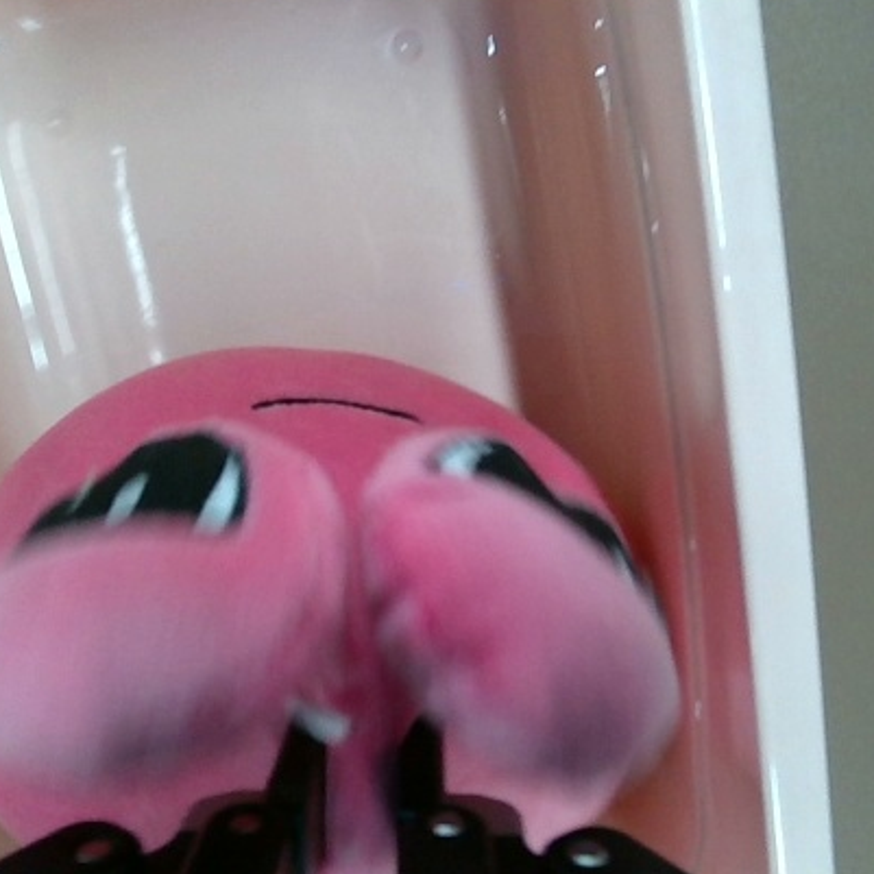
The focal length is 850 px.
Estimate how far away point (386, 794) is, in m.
0.14
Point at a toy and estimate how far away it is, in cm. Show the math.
Pixel: (256, 541)
Edge pixels: (16, 834), (564, 454)
Span in pixels = √((564 − 16)² + (834 − 454)²) = 667 px
Physical span ≈ 11.5 cm
Distance = focal length × physical span ÷ span in pixels = 850 × 11.5 ÷ 667 = 14.7 cm
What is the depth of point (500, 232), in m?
0.24
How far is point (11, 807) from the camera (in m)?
0.13
